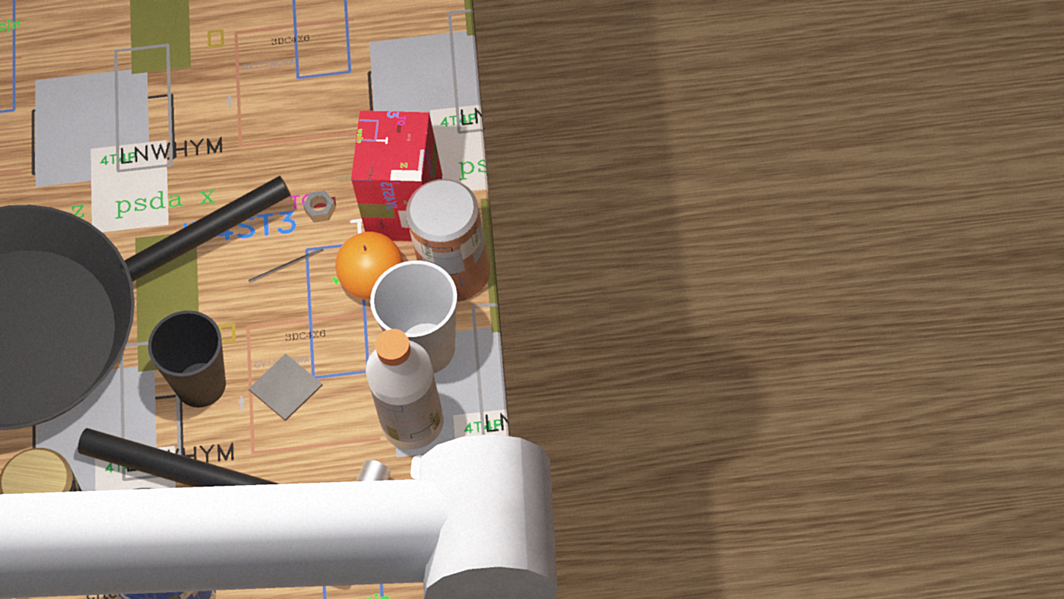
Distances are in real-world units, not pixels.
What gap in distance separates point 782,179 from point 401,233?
943mm

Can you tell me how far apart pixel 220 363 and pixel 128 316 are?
0.113 m

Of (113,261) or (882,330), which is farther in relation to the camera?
(882,330)

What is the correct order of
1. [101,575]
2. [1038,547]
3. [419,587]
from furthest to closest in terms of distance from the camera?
[1038,547] → [419,587] → [101,575]

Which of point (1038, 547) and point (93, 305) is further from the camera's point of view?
point (1038, 547)

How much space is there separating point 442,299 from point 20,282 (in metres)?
0.419

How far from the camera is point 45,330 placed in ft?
9.823

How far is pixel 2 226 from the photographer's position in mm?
3024

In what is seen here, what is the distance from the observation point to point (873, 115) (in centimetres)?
386.9

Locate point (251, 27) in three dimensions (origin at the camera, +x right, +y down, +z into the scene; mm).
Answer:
(-278, -269, 3145)

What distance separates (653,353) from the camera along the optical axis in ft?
12.260

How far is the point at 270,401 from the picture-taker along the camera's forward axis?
293.7 cm

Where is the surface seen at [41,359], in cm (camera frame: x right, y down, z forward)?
(-46.1, 5.7, 297.9)

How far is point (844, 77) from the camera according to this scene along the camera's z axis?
3.898 meters

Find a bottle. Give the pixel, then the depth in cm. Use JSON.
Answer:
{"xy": [404, 391], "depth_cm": 281.0}

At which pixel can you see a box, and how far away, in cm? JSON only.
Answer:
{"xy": [392, 167], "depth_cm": 291.8}

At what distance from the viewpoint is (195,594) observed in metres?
2.796

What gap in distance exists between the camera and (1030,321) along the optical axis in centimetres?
371.5

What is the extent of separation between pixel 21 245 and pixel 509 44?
107.0cm
